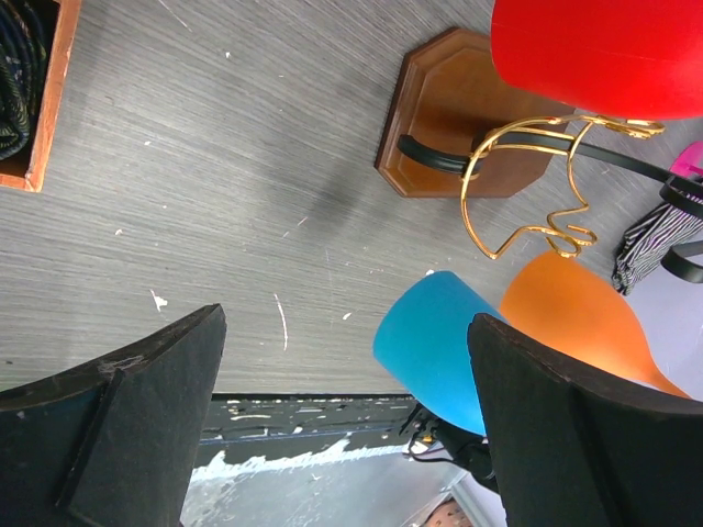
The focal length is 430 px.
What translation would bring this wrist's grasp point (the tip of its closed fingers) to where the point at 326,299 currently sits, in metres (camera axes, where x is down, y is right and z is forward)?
(0.016, -0.023, 0.275)

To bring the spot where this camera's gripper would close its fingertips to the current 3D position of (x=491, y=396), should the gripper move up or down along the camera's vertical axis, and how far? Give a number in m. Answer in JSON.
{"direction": "down", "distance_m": 0.021}

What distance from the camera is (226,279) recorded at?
0.352 meters

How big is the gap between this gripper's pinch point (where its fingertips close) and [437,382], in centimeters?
13.5

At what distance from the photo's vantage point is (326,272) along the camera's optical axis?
40.4 centimetres

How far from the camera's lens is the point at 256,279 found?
367 millimetres

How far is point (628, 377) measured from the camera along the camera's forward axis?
311mm

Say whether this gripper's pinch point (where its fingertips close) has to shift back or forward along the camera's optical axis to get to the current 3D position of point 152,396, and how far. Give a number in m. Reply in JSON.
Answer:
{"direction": "back", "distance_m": 0.055}

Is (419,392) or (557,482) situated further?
(419,392)

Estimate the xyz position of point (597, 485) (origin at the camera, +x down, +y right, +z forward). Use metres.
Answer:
(0.037, 0.041, 0.072)

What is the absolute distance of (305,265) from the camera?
385 mm

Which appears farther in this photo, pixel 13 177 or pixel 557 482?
pixel 13 177

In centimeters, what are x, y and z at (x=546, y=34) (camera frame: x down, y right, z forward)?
(-9.3, 7.8, 17.2)

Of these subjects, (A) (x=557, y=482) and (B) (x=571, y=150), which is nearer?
(A) (x=557, y=482)

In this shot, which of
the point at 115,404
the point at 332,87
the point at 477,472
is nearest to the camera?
the point at 115,404

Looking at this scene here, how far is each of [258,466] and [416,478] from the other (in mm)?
433

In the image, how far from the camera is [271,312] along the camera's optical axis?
398mm

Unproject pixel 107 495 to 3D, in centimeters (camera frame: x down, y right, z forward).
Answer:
(4.2, -4.5, 7.8)

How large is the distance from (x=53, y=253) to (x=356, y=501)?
67.7 cm

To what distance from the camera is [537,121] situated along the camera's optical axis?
15.22 inches

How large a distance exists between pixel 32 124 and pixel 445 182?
11.90 inches

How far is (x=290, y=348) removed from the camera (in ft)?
1.446

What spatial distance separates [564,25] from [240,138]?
20.2 centimetres

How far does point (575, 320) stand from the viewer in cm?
32.7

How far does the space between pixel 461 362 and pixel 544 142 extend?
247mm

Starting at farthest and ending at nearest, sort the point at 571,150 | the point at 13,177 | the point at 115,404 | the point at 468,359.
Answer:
the point at 571,150, the point at 468,359, the point at 13,177, the point at 115,404

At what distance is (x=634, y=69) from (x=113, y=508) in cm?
20.5
